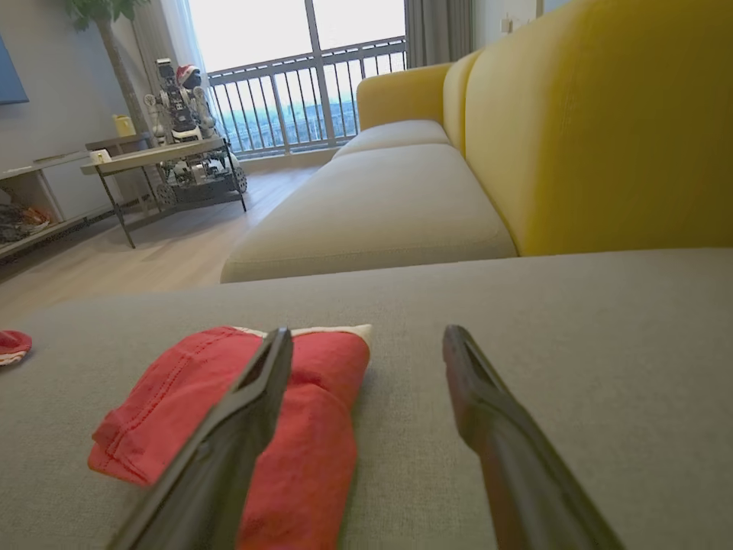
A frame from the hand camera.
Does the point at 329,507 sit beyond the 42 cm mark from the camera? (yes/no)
no
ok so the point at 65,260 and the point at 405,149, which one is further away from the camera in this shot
the point at 65,260
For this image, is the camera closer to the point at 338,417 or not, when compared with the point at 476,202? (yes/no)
yes
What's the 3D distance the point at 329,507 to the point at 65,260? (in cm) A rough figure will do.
258 cm
